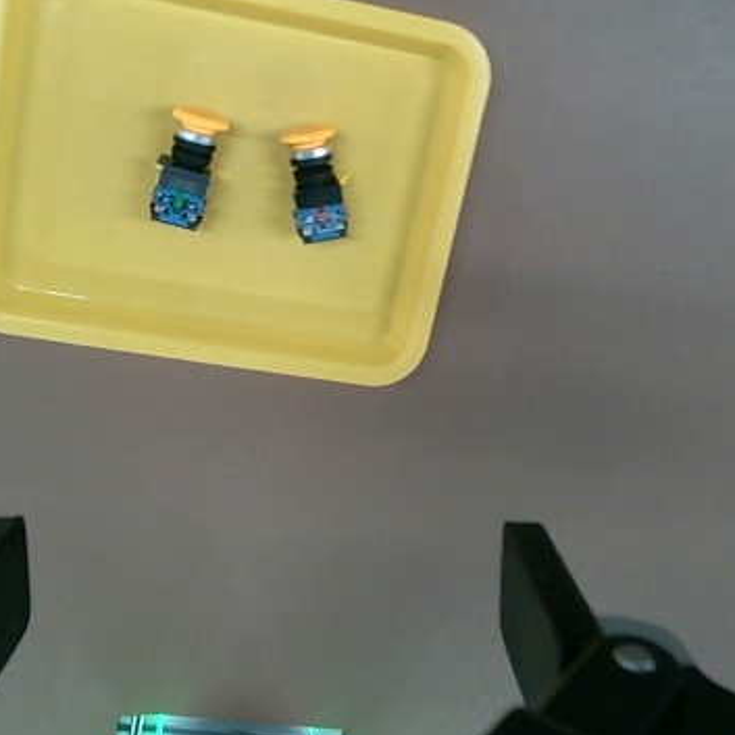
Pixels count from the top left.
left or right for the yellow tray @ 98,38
Left
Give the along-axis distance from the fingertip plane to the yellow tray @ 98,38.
Roughly 398 mm
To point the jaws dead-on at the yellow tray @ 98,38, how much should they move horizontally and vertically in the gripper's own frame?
139 mm to the left / 156 mm up
